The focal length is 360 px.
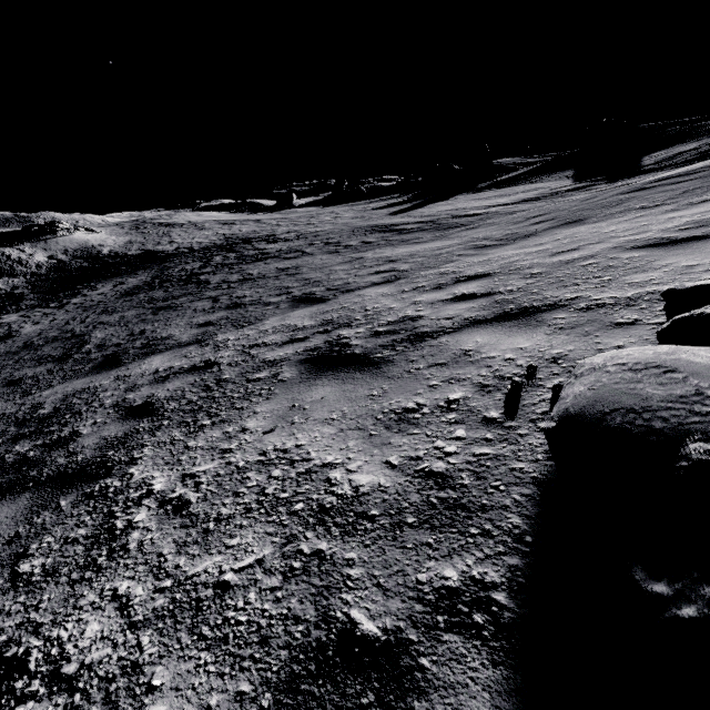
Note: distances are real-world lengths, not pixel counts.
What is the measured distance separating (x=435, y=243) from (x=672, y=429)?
10.3 metres

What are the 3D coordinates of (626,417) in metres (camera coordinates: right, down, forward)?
(0.94, 0.22, 1.23)

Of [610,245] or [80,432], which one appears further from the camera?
[610,245]

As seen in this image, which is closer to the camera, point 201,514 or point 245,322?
point 201,514

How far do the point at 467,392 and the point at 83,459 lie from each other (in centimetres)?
362

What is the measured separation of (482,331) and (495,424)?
1515mm

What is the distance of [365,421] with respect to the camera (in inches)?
94.3

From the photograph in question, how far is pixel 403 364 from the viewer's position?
122 inches

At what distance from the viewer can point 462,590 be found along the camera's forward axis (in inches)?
45.6

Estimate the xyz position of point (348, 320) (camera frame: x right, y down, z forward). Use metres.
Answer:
(-0.09, -0.51, 5.19)

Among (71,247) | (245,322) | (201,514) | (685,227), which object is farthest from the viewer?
(71,247)

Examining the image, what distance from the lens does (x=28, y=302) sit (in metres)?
21.8

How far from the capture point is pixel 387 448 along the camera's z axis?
2020 mm

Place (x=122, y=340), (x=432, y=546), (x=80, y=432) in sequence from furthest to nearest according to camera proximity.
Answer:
1. (x=122, y=340)
2. (x=80, y=432)
3. (x=432, y=546)

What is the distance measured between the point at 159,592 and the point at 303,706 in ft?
2.99

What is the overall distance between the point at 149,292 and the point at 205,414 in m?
13.5

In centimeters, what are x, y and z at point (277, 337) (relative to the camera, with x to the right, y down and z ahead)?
(-117, -26, 540)

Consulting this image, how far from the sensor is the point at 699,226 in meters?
4.44

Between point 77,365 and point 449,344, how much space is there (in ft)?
26.9

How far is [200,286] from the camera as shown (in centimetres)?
1330

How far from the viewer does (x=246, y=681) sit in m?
1.11

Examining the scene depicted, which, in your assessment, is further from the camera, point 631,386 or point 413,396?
point 413,396

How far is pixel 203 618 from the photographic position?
1.37m
